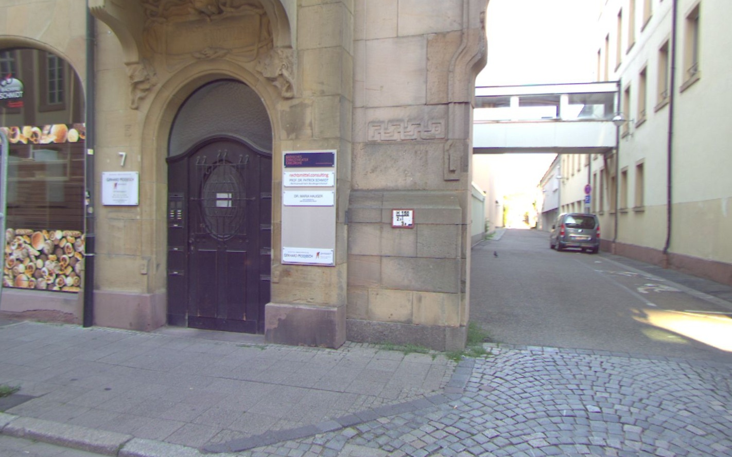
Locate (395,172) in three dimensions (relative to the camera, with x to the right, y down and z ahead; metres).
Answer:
(0.31, -0.60, 5.59)

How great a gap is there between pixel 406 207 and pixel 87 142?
4.11 meters

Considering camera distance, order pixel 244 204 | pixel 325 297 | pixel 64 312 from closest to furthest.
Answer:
pixel 325 297
pixel 244 204
pixel 64 312

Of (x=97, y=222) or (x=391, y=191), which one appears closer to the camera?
(x=391, y=191)

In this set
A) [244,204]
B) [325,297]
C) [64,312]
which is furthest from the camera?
[64,312]

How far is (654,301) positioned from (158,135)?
7661 millimetres

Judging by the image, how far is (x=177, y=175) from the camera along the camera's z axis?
20.8ft

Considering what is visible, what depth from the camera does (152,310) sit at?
6247 millimetres

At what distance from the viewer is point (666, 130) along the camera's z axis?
14.4 metres

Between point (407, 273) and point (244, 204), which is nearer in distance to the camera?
point (407, 273)

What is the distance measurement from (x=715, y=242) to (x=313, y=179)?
32.1 ft

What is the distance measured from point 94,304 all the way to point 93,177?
1.54m

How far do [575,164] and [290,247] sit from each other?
33788mm

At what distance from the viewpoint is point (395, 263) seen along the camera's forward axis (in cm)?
553

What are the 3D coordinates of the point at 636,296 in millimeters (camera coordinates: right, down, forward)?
(4452, 1085, 8523)

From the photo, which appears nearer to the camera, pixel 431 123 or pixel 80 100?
pixel 431 123

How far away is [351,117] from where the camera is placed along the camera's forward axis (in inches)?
225

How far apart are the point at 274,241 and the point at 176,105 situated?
2288 mm

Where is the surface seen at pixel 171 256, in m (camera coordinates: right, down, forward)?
(-2.47, 0.34, 6.36)

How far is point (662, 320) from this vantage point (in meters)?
6.65

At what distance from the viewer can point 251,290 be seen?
604 centimetres

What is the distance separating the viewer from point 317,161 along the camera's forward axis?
5.41 m

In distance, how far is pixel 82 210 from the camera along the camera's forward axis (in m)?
6.03
